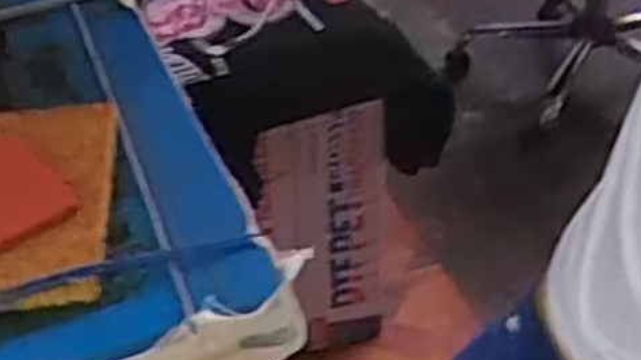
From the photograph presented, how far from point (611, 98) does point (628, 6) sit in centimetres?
22.6

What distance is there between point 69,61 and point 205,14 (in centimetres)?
74.6

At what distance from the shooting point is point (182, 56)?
1409mm

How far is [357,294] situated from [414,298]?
5.24 inches

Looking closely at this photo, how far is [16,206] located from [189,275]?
11.3 cm

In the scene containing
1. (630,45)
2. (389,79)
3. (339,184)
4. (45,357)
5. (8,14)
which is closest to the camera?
(45,357)

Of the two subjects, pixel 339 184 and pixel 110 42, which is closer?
pixel 110 42

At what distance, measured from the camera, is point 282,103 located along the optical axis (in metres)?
1.439

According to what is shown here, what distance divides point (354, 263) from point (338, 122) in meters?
0.342

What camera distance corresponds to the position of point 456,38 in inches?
102.44

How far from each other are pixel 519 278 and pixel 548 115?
1.593 feet

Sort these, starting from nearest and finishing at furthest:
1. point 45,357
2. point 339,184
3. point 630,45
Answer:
point 45,357, point 339,184, point 630,45

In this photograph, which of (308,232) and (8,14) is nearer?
(8,14)

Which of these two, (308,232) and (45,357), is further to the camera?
(308,232)

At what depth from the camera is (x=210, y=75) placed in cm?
139.5

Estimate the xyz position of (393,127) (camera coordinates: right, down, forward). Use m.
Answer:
(0.107, -0.076, 1.488)

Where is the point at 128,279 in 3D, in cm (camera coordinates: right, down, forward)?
(-10.4, 5.4, 54.3)

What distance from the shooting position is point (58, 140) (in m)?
0.630

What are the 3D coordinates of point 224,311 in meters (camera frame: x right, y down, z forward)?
(-0.050, 0.068, 0.520)

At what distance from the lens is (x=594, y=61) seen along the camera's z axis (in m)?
2.412

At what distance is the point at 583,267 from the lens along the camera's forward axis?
0.381 metres

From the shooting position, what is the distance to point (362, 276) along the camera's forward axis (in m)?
1.804

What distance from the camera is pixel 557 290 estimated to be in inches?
16.07
